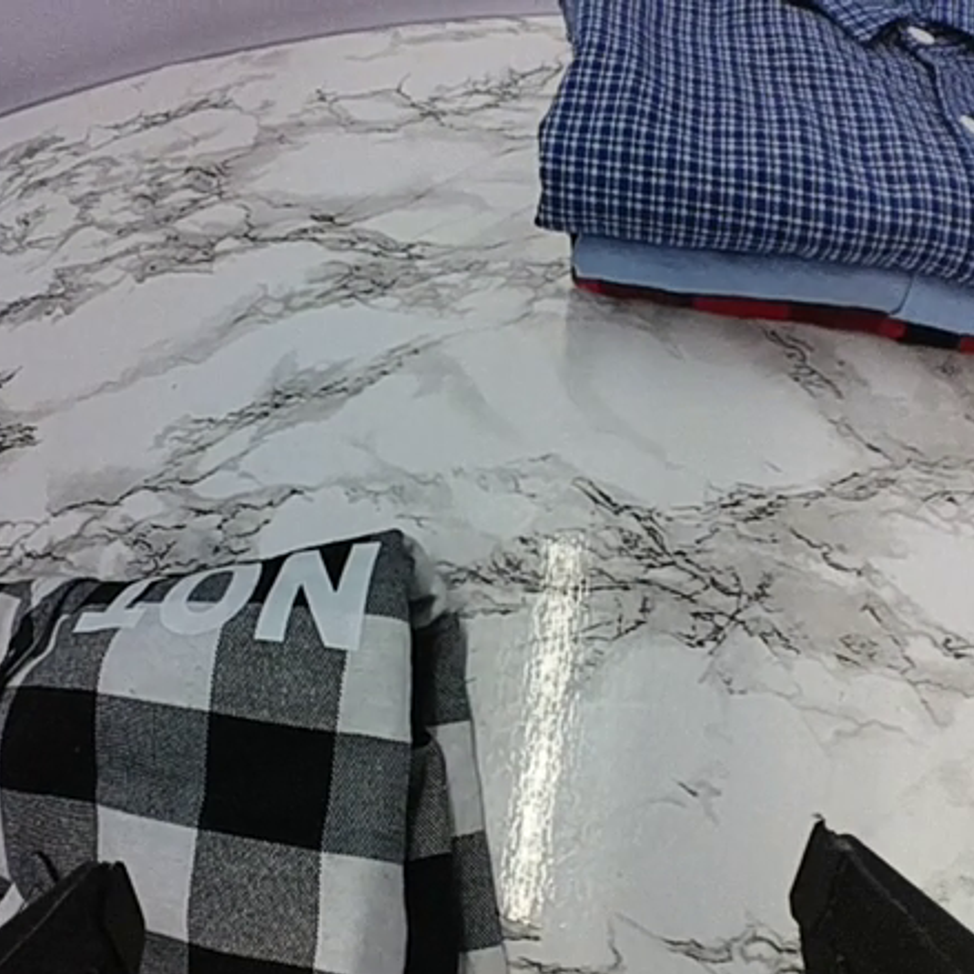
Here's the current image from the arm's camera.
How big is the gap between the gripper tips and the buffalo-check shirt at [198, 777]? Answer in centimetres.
13.4 centimetres

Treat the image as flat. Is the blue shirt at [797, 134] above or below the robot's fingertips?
Above

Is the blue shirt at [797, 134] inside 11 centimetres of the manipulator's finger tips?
No

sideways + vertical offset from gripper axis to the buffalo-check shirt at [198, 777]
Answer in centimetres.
Left: 7.2 centimetres, down: 6.7 centimetres

